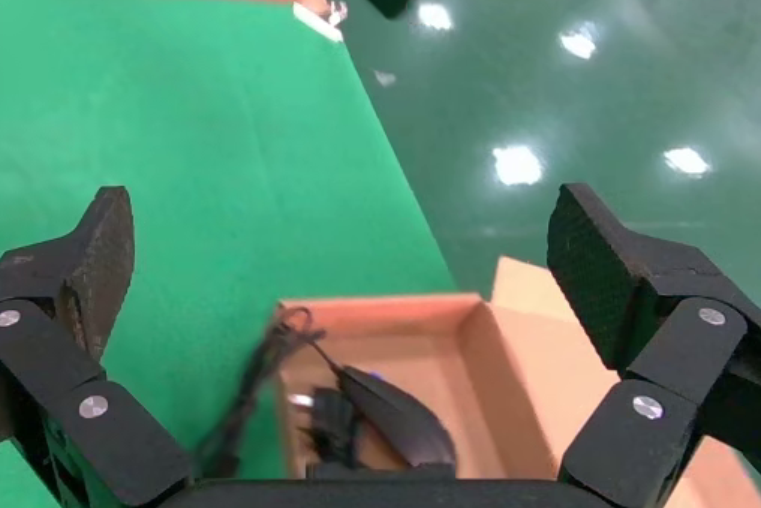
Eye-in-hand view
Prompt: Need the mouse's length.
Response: 9.3 centimeters

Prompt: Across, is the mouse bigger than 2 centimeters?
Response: yes

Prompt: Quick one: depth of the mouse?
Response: 46.6 centimeters

